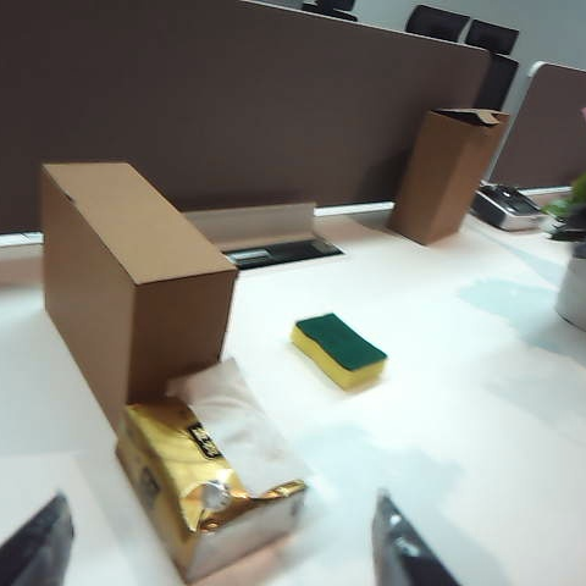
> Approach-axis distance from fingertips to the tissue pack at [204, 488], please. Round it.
22 centimeters.
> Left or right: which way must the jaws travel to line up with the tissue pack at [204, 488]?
Left.
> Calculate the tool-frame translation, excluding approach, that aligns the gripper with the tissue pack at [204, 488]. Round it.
Left by 4 centimeters / down by 24 centimeters.
